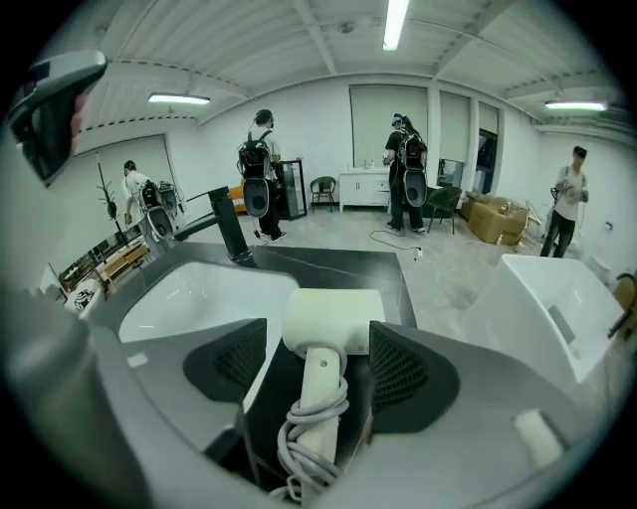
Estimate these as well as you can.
In the real scene, pixel [202, 188] and pixel [280, 203] are separated by 3.10 m, point to point.
The camera sees pixel [344, 158] at a depth of 2.91 m.
Pixel [280, 203] has a depth from the camera of 2.75 m.
From the viewpoint of this photo, pixel [202, 188] is 3.71 m away.
